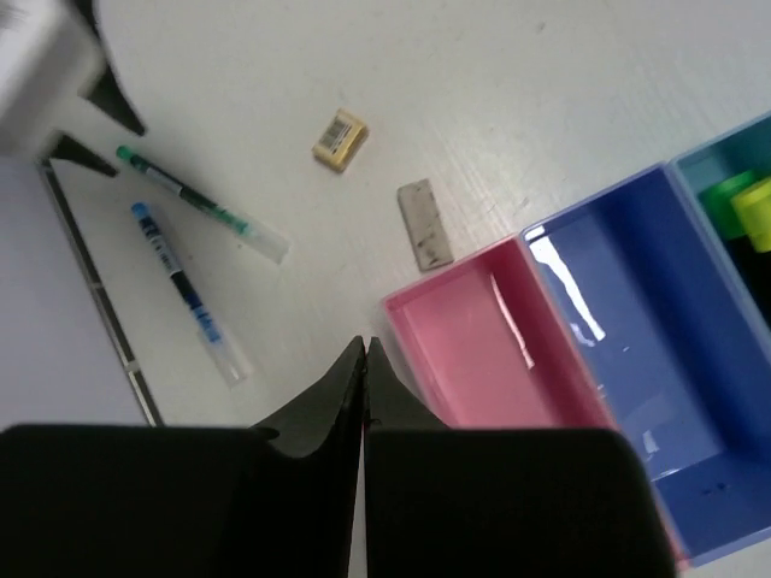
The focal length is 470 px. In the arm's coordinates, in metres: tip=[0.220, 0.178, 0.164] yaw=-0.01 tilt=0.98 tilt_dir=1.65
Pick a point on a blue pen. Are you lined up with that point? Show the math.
Blue pen: at (215, 340)
Going straight down, the gripper lands at: (402, 343)
Gap right in the picture ≈ -0.127 m
Gap up in the picture ≈ 0.000 m
Picture right, in the arm's axes = (cos(yaw), sin(yaw)) = (cos(-0.01), sin(-0.01)) = (1.000, -0.010)
Picture up, in the arm's axes = (-sin(yaw), cos(yaw)) = (0.010, 1.000)
Move = gap right × picture right + gap up × picture up = -0.127 × (1.000, -0.010) + 0.000 × (0.010, 1.000) = (-0.127, 0.001) m
New position = tip + move = (0.220, 0.178) + (-0.127, 0.001) = (0.093, 0.179) m
Distance to move = √((-0.127)² + 0.001²) = 0.127 m
Lined up (within 0.02 m)? 0.127 ≥ 0.02, so no
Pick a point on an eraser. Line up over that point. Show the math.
Eraser: at (418, 207)
Going straight down, the gripper lands at: (402, 343)
Gap right in the picture ≈ 0.008 m
Gap up in the picture ≈ 0.083 m
Picture right, in the arm's axes = (cos(yaw), sin(yaw)) = (cos(-0.01), sin(-0.01)) = (1.000, -0.010)
Picture up, in the arm's axes = (-sin(yaw), cos(yaw)) = (0.010, 1.000)
Move = gap right × picture right + gap up × picture up = 0.008 × (1.000, -0.010) + 0.083 × (0.010, 1.000) = (0.009, 0.083) m
New position = tip + move = (0.220, 0.178) + (0.009, 0.083) = (0.229, 0.261) m
Distance to move = √(0.009² + 0.083²) = 0.083 m
Lined up before the move (within 0.02 m)? 0.083 ≥ 0.02, so no
